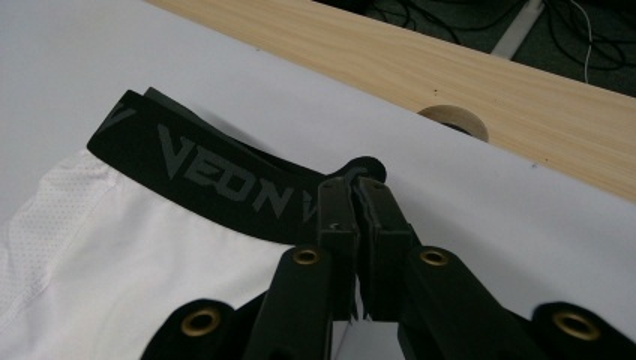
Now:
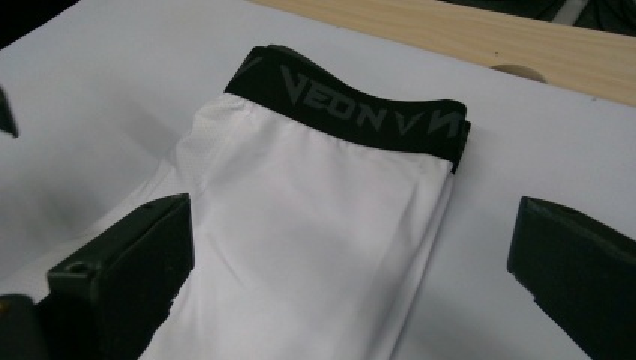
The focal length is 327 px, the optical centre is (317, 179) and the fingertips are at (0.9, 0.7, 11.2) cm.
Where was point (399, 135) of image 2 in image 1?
[302, 223]
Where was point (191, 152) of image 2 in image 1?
[31, 233]
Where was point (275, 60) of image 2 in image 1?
[151, 117]
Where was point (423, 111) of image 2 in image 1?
[335, 187]
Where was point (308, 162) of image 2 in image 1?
[183, 257]
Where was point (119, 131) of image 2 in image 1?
out of view
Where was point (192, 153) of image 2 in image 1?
[33, 235]
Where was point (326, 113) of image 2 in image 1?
[213, 191]
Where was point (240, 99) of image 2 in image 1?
[102, 165]
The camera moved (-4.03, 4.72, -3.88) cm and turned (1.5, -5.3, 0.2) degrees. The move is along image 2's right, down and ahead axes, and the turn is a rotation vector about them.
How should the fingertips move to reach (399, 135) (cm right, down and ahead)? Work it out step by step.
Match in image 1: (302, 223)
Lens distortion: small
Corrected for the turn = (302, 223) rotated by (-1.5, 5.3, -0.2) degrees = (332, 232)
Shift in y = 232 - 135 = 97 px
Pixels from centre = 232 - 179 = 53 px
Depth = (focal length · move down - pixels from centre · move ahead) / shift = (327 · 4.72 - 53 · (-3.88)) / 97 = (1543.44 - (-205.64)) / 97 = 1749.08 / 97 = 18.0 cm
Right of the camera = (x - centre x) · depth / focal length = (399 - 317) · 18.0 / 327 = 4.5 cm
Down from the camera = (y - centre y) · depth / focal length = (135 - 179) · 18.0 / 327 = -2.4 cm
From the fingertips = (right, down, depth) - fingertips = (4.5, -2.4, 18.0) - (0.9, 0.7, 11.2) = (3.6, -3.1, 6.8) cm
If I closed now, would that point be between the fingertips? no
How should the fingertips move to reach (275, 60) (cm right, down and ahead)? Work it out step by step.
Match in image 1: (151, 117)
Lens distortion: small
Corrected for the turn = (151, 117) rotated by (-1.5, 5.3, -0.2) degrees = (188, 129)
Shift in x = 188 - 275 = -87 px
Pixels from centre = 188 - 317 = -129 px
Depth = (focal length · move right - pixels from centre · move ahead) / shift = (327 · (-4.03) - (-129) · (-3.88)) / (-87) = (-1317.81 - 500.52) / (-87) = -1818.33 / (-87) = 20.9 cm
Right of the camera = (x - centre x) · depth / focal length = (275 - 317) · 20.9 / 327 = -2.7 cm
Down from the camera = (y - centre y) · depth / focal length = (60 - 179) · 20.9 / 327 = -7.6 cm
From the fingertips = (right, down, depth) - fingertips = (-2.7, -7.6, 20.9) - (0.9, 0.7, 11.2) = (-3.6, -8.3, 9.7) cm
If I closed now, would that point be between the fingertips? no
